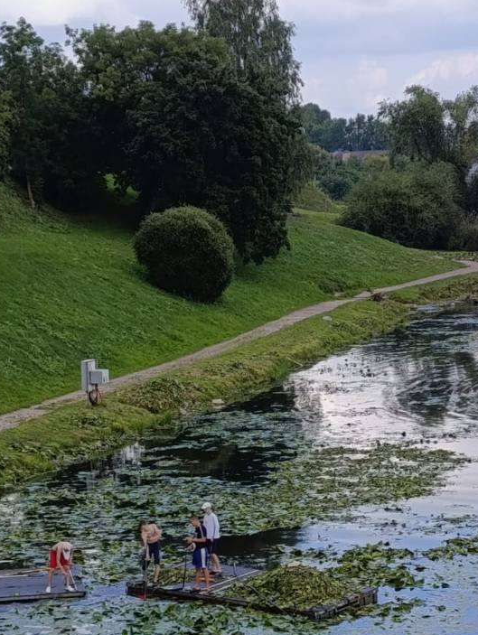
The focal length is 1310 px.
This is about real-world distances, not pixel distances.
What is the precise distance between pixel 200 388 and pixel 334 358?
16.2 m

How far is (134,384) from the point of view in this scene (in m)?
61.6

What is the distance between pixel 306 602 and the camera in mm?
30523

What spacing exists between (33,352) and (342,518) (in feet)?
94.3

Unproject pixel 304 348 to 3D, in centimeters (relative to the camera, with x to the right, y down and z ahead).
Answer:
(386, 181, 7688)

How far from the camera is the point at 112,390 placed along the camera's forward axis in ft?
197

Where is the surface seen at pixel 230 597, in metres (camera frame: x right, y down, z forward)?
(-0.20, 6.83, 31.61)

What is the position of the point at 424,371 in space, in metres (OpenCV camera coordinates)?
(9.73, 2.85, 68.97)

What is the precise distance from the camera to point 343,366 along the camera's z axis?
239 feet

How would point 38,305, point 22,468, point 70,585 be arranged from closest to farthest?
point 70,585
point 22,468
point 38,305

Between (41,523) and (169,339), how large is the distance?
3431cm

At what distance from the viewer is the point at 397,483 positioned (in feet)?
142

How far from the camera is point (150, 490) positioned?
145 ft

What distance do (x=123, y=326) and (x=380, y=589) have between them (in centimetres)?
4247

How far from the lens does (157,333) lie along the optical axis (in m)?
74.0

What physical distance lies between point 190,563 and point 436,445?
700 inches

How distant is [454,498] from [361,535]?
16.7 ft

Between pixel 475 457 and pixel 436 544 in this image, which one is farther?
pixel 475 457

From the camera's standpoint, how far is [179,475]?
46.3 m

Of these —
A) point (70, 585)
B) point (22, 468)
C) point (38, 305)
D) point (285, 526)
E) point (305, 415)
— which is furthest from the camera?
point (38, 305)

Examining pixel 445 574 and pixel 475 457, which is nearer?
pixel 445 574

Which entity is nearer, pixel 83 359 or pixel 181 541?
pixel 181 541

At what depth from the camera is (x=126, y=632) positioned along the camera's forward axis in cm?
2959
